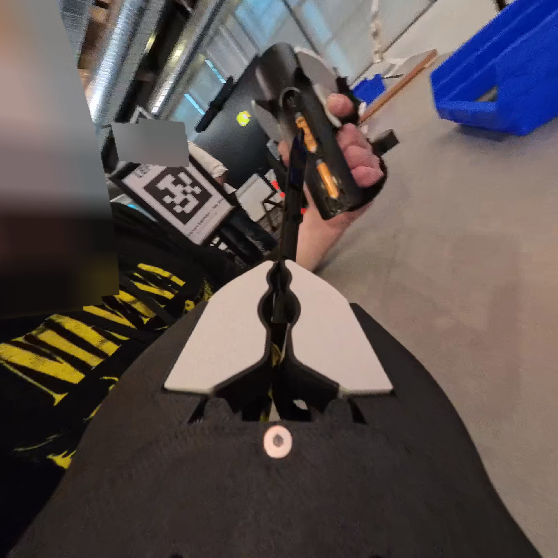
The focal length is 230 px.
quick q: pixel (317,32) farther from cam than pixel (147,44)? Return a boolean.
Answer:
True
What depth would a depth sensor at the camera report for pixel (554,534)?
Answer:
11 centimetres
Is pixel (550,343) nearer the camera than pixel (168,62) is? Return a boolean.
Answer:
True
